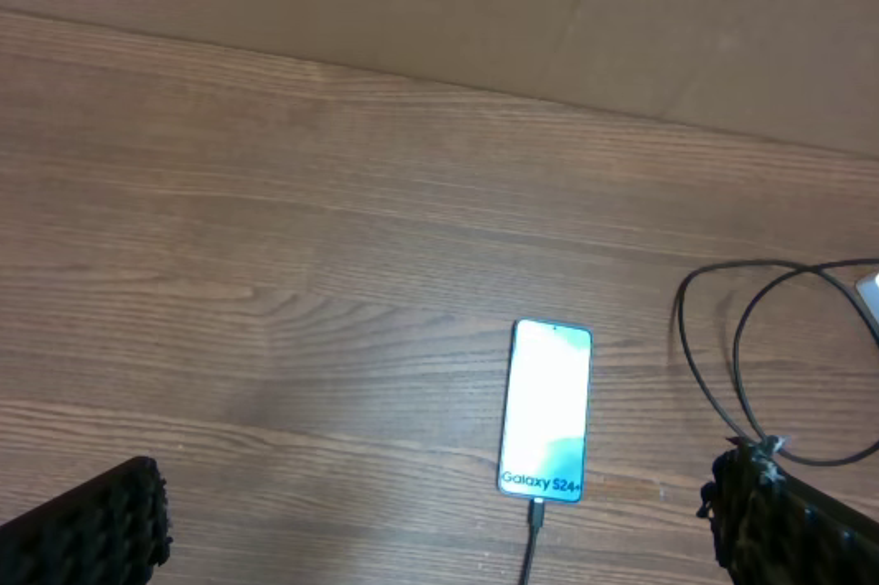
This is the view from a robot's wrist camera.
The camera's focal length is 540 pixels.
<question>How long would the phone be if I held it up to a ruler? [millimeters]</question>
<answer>157 mm</answer>
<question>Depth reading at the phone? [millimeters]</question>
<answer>492 mm</answer>
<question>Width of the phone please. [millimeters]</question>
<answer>75 mm</answer>
